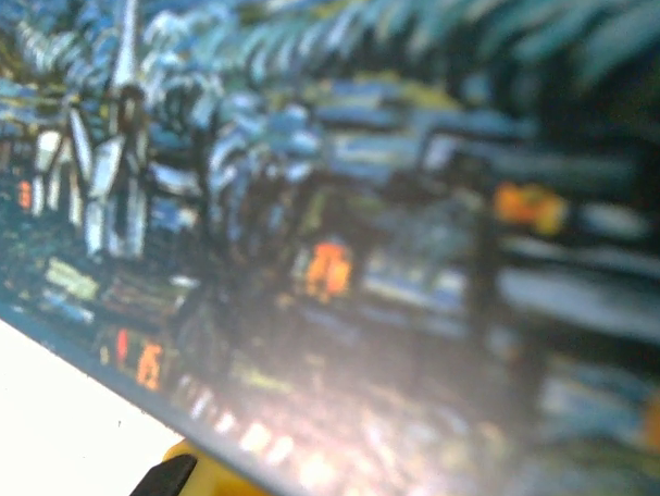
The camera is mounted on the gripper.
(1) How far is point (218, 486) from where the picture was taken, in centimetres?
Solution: 5.7 centimetres.
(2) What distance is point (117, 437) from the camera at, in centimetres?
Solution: 16.6 centimetres.
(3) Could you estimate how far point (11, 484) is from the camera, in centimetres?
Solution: 21.8 centimetres.
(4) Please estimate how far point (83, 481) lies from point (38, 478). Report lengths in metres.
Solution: 0.041 metres.
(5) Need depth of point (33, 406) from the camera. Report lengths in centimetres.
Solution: 20.6 centimetres.
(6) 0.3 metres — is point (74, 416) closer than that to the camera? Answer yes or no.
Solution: Yes.
